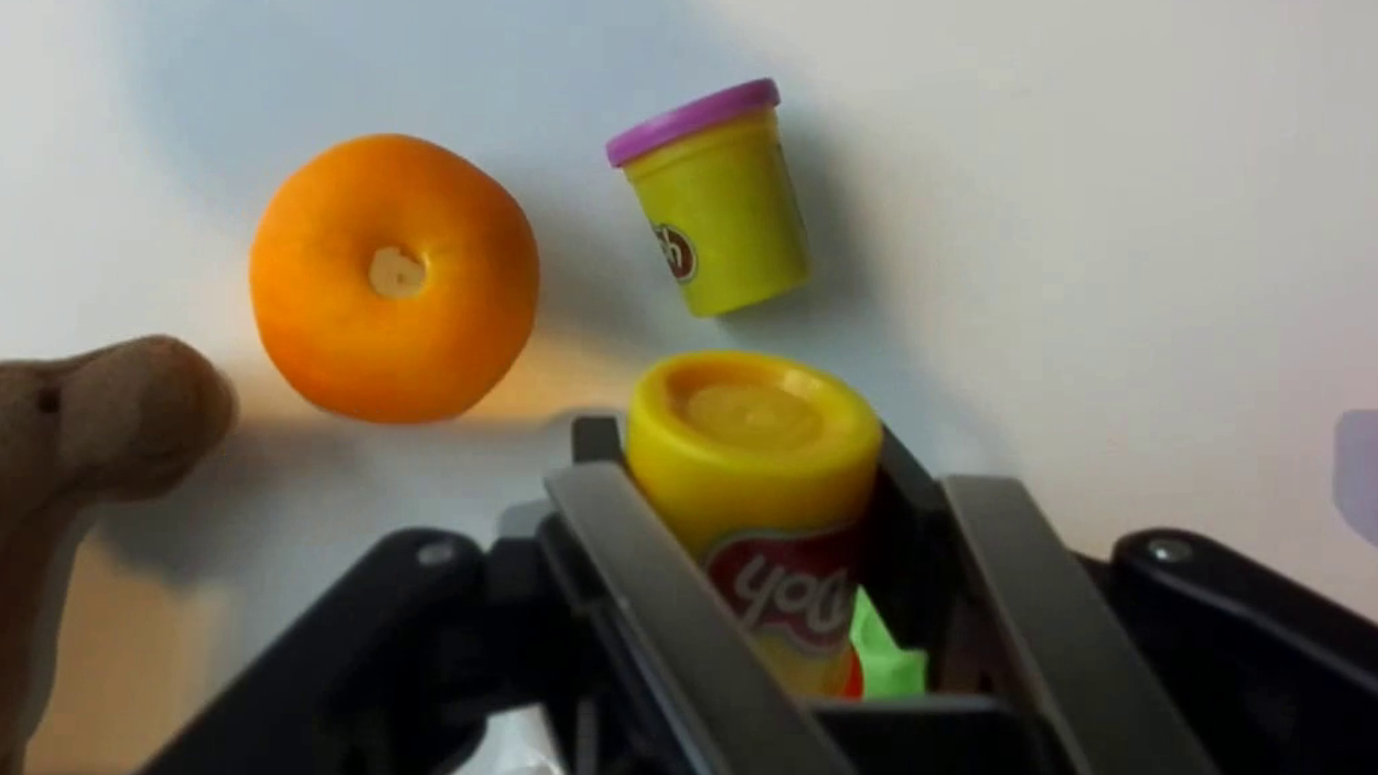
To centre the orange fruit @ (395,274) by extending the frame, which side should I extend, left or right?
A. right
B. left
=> B
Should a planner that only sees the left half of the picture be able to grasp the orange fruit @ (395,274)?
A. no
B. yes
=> B
